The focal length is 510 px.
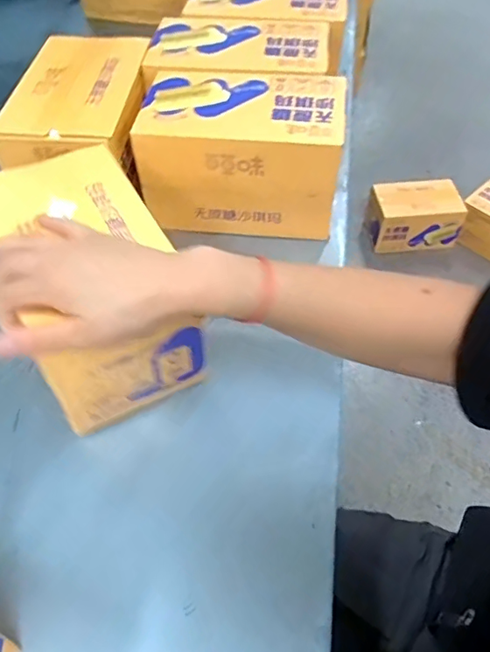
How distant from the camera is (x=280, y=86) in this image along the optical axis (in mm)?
561

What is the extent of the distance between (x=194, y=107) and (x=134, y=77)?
0.336ft

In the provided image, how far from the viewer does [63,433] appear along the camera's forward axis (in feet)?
1.541

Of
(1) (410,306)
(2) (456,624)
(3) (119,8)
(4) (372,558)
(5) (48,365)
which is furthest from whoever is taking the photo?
(3) (119,8)

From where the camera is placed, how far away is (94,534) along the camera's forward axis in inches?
16.38

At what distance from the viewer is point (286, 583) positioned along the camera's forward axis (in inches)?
15.51

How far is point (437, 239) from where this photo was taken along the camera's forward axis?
1.348 meters

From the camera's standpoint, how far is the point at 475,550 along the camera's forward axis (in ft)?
1.523

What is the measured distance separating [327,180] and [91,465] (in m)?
0.364

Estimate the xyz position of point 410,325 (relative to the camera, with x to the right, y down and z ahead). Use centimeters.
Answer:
(10.9, 0.0, 33.7)

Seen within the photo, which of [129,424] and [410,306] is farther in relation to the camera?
[129,424]

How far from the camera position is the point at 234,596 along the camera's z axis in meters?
0.388

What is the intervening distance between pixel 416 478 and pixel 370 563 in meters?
0.588

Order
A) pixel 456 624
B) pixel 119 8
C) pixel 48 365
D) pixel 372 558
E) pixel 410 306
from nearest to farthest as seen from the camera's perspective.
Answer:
pixel 410 306
pixel 48 365
pixel 456 624
pixel 372 558
pixel 119 8

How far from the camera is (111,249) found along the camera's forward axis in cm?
37.3

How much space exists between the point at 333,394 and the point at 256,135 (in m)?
0.266

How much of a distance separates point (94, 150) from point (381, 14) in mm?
1521

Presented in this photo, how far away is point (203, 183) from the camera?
556 mm

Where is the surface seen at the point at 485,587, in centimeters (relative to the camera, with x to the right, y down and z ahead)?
(19.3, 21.0, 41.1)

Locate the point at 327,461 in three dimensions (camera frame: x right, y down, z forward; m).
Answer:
(0.072, 0.118, 0.446)

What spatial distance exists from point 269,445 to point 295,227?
25.8cm

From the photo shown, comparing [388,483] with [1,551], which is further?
[388,483]

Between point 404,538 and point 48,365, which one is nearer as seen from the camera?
point 48,365
